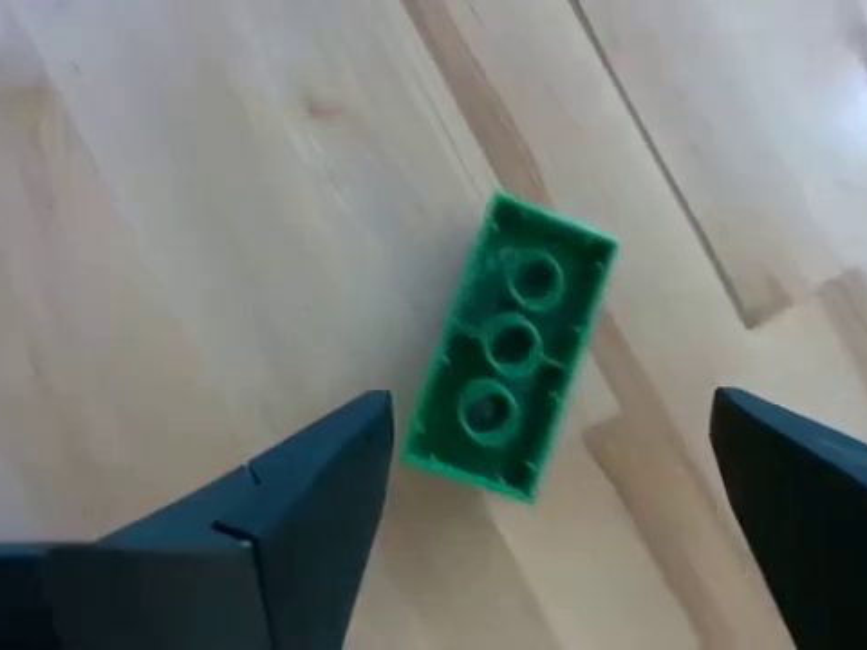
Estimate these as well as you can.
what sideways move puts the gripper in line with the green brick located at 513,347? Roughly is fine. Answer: 10 mm left.
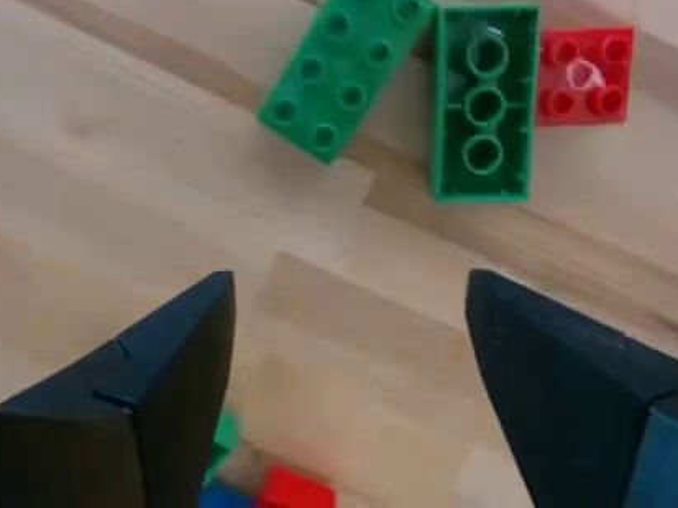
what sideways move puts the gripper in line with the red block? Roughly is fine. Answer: 77 mm right.
